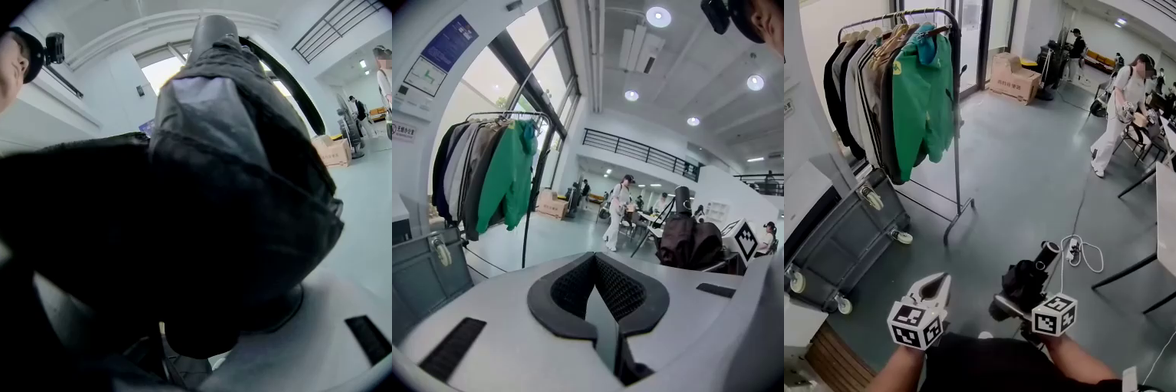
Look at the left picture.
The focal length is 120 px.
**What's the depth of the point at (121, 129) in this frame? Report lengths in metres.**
1.428

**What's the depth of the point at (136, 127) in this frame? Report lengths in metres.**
1.440

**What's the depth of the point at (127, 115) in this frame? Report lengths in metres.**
1.408

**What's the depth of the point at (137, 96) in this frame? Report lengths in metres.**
1.375

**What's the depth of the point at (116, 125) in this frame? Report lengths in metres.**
1.413

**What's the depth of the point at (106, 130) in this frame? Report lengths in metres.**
1.404

